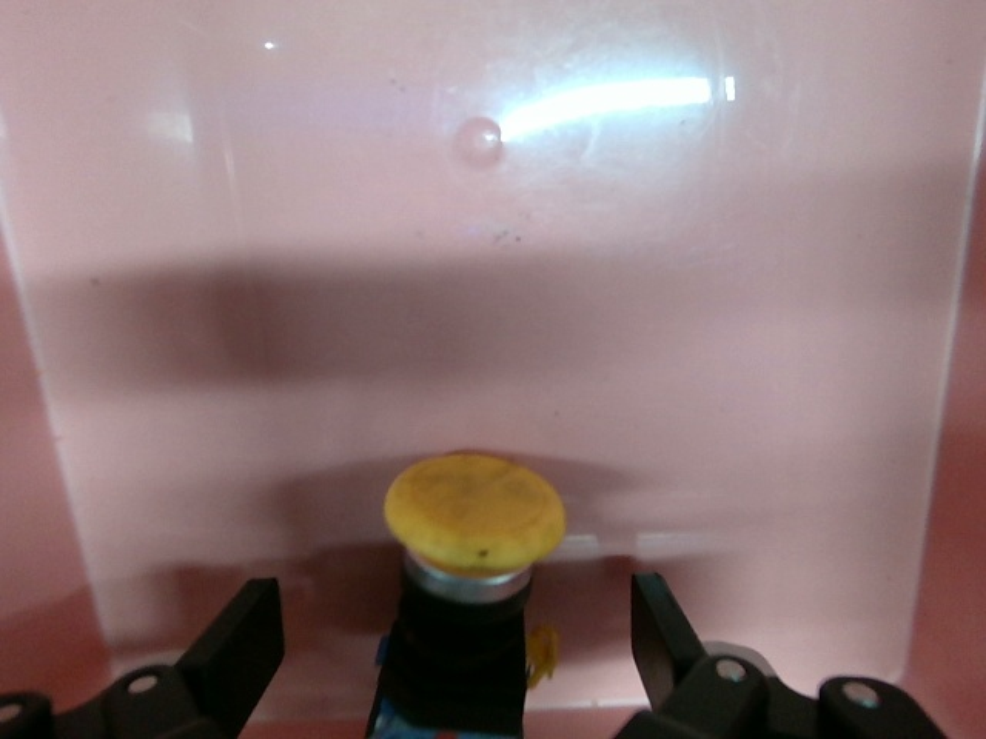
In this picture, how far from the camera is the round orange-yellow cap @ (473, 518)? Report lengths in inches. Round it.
5 in
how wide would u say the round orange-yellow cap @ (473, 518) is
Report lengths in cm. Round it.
4 cm
